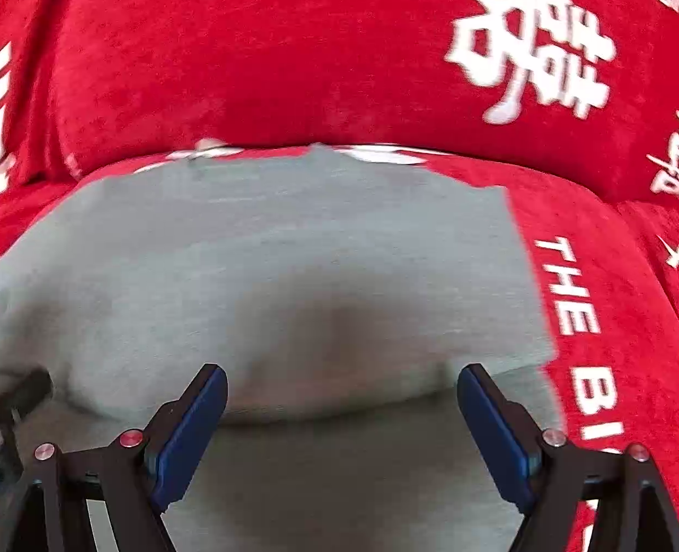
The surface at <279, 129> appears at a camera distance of 0.319 m.
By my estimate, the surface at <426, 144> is 0.328 m from the camera.
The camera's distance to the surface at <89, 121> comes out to 0.301 m.
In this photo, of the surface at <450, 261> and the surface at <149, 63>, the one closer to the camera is the surface at <450, 261>.
